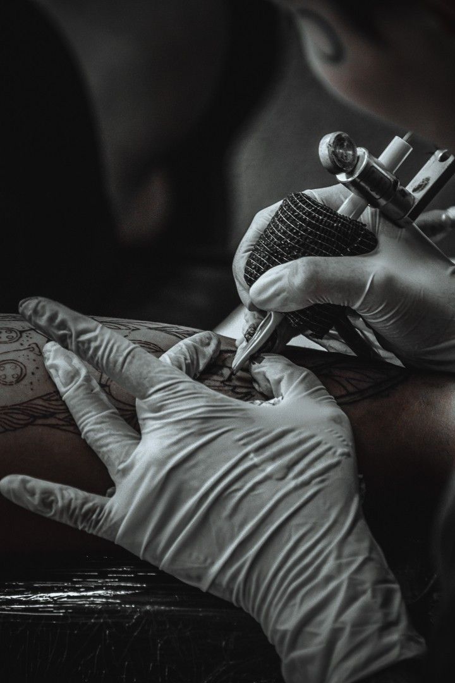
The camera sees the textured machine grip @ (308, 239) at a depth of 0.475 m.
